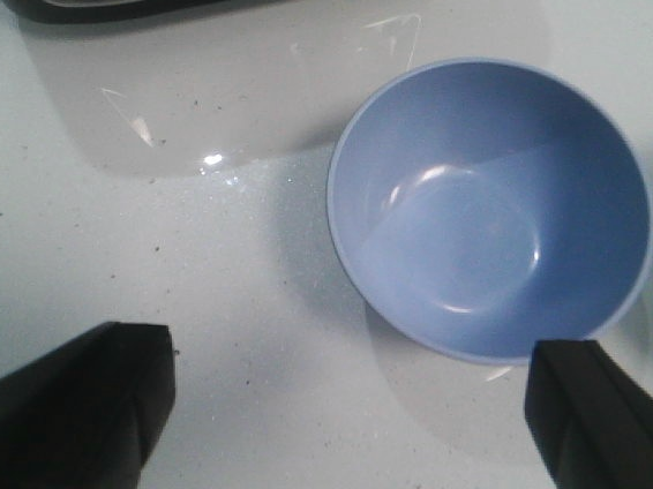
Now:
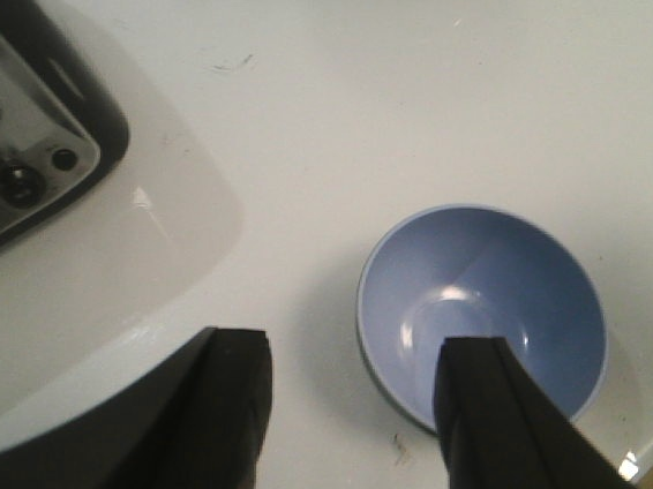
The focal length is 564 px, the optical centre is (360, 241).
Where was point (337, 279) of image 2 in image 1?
[651, 162]
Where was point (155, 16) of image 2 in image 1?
out of view
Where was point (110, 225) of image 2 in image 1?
[401, 13]
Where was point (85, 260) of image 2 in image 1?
[366, 40]
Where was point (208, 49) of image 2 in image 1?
out of view
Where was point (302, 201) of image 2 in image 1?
[630, 61]
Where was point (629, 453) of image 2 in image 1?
out of view
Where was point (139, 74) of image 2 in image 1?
out of view
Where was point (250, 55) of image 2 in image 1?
out of view
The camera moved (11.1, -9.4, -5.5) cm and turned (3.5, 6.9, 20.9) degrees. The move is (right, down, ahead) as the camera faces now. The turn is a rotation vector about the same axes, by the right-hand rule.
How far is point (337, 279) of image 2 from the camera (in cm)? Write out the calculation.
Same point in image 1: (651, 162)
Lens distortion: small
With the camera's turn undone = (651, 162) rotated by (-3.5, -6.9, -20.9) degrees = (531, 118)
Parallax in x = 531 − 337 = 194 px
Pixels from centre = 531 − 360 = 171 px
Depth = (focal length × move right − pixels from centre × move ahead) ÷ parallax = (564 × 11.1 − 171 × (-5.5)) ÷ 194 = (6260.4 − (-940.5)) ÷ 194 = 7200.9 ÷ 194 = 37.1 cm
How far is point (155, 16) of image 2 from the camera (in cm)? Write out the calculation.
Same point in image 1: out of view, so can't triangulate
Estimated depth ≈ 46.3 cm
